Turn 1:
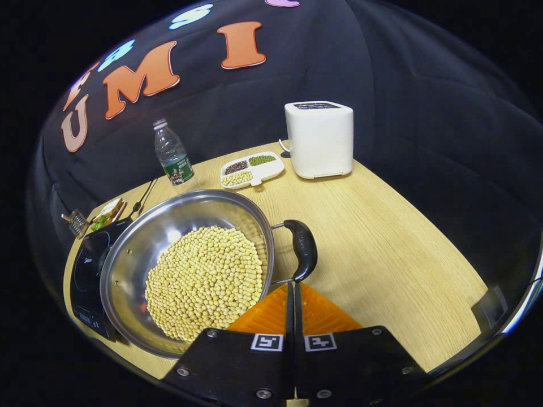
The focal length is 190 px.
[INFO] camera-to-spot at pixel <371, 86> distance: 49.9 centimetres
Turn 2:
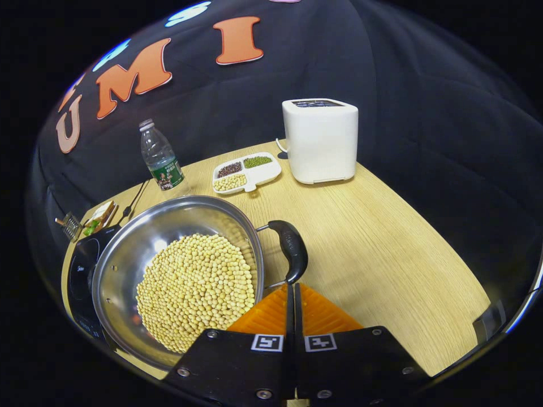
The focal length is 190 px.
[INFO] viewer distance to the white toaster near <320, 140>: 25.9 centimetres
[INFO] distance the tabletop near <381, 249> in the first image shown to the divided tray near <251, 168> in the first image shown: 33.3 centimetres
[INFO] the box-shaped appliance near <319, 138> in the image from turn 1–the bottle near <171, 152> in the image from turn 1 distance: 28.8 centimetres
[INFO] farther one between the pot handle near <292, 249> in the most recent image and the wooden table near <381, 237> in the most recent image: the wooden table
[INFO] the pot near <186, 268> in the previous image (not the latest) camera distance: 22.4 centimetres
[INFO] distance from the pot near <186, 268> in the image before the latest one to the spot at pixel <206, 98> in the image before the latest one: 62.4 centimetres
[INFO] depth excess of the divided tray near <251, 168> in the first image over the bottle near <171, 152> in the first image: 10.5 centimetres
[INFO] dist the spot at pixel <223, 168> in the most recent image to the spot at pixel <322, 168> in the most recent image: 25.6 centimetres
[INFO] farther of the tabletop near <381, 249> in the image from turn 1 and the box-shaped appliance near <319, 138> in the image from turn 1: the box-shaped appliance
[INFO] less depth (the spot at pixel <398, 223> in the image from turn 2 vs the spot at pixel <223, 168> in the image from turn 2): the spot at pixel <398, 223> in the image from turn 2
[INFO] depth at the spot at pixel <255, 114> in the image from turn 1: 59.6 centimetres
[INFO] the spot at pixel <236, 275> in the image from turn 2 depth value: 20.2 centimetres
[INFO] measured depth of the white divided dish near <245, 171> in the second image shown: 38.7 centimetres
